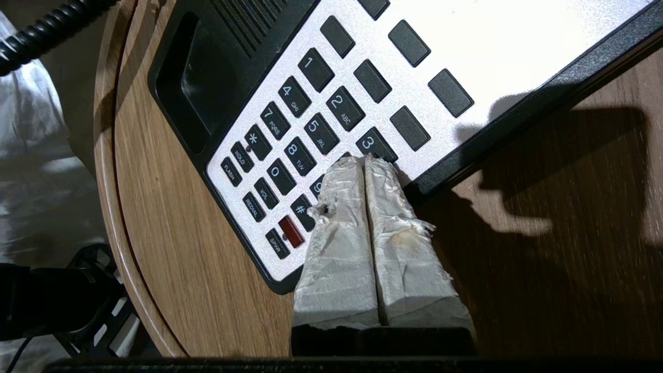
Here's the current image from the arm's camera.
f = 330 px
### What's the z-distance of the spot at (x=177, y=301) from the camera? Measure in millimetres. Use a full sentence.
From the viewpoint of this photo, the spot at (x=177, y=301) is 272 mm away.

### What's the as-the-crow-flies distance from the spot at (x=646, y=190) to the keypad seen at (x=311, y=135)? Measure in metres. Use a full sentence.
Going straight from the spot at (x=646, y=190) to the keypad seen at (x=311, y=135) covers 0.127 m.

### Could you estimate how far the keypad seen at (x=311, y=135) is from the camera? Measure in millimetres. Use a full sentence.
In camera coordinates, the keypad seen at (x=311, y=135) has a depth of 138 mm.

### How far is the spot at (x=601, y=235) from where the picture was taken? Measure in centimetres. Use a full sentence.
The distance from the camera to the spot at (x=601, y=235) is 12.8 cm.

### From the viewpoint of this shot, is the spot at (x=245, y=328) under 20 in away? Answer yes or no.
Yes.

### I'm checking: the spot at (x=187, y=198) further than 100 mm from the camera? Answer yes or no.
Yes.

